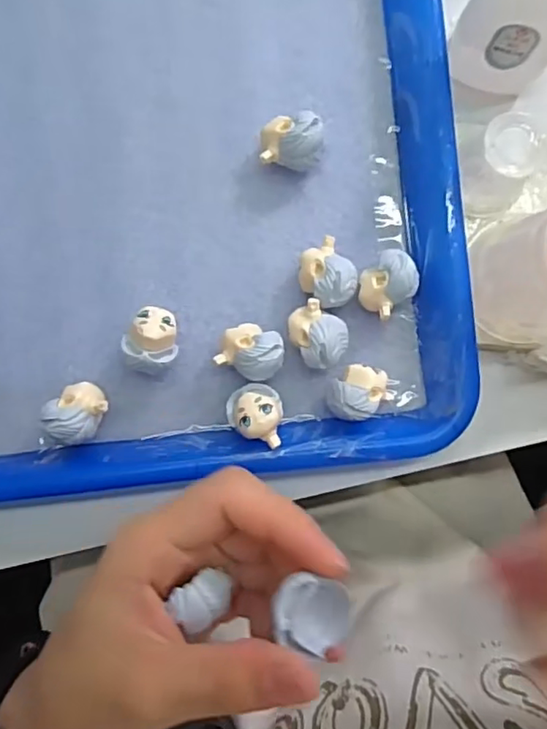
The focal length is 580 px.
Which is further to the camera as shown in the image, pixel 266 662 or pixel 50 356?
pixel 50 356

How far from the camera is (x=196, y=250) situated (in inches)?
10.69

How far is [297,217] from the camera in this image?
0.899 ft

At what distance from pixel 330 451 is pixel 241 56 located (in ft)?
0.603

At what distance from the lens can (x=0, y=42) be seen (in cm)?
26.7

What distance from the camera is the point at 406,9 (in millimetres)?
262

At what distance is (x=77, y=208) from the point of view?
0.882 feet

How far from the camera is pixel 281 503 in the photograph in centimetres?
17.2

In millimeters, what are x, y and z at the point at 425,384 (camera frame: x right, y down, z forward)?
(71, 10, 271)

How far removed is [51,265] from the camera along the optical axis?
0.871 ft

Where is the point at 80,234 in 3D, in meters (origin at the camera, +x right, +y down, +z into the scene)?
(-0.089, -0.060, 0.268)

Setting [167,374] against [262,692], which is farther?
[167,374]

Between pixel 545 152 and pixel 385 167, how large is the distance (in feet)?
0.248

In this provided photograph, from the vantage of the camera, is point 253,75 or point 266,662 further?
point 253,75

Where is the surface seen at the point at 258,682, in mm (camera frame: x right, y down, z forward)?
(-4, 87, 156)

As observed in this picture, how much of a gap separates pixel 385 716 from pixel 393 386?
134 millimetres

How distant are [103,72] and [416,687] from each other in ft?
0.976

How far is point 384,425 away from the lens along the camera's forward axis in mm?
258

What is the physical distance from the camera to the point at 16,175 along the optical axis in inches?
10.49

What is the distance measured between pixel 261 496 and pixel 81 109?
20.4 centimetres

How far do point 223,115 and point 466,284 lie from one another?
135 mm
